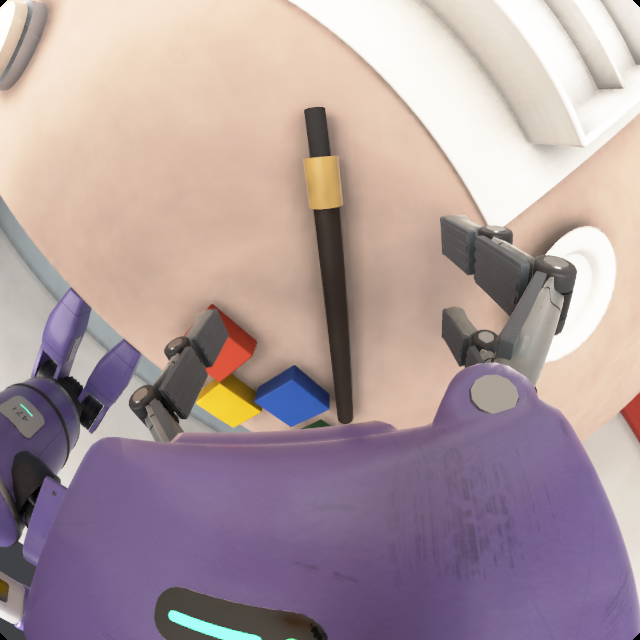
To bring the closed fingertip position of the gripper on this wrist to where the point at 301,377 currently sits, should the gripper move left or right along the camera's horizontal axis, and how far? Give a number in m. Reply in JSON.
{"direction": "left", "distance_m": 0.020}

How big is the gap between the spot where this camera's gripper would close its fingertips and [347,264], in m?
0.05

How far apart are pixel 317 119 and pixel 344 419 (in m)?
0.24

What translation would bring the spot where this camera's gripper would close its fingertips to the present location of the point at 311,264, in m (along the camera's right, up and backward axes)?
(-0.010, 0.028, -0.035)

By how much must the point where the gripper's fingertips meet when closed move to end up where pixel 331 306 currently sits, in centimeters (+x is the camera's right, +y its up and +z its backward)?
(0.3, -0.1, -3.4)

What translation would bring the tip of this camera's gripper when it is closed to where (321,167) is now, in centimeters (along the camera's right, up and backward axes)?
(-0.4, 7.3, 1.6)

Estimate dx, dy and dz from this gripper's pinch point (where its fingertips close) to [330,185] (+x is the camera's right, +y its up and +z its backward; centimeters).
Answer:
(0.1, 6.4, 1.0)

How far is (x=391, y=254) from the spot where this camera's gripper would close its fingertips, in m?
0.06

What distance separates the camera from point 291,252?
7.00 inches

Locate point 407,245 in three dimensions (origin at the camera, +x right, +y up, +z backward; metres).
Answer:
(0.059, 0.050, -0.172)

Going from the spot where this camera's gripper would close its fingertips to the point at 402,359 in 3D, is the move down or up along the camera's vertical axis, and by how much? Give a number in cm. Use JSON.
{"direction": "down", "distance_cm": 4.4}

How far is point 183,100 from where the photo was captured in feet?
0.39

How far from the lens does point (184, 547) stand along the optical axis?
0.81 inches

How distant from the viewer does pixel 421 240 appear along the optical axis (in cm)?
16.9

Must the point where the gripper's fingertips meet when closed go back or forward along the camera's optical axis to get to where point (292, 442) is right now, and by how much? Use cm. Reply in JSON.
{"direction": "back", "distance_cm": 10.7}

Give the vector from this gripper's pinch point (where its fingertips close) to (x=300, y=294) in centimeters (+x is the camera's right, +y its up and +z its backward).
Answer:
(-1.9, 0.9, -4.8)

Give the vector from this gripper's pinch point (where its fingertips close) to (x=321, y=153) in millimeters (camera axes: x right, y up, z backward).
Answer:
(-4, 81, 18)

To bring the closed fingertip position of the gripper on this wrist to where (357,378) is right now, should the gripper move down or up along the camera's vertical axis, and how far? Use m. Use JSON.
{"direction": "down", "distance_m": 0.063}
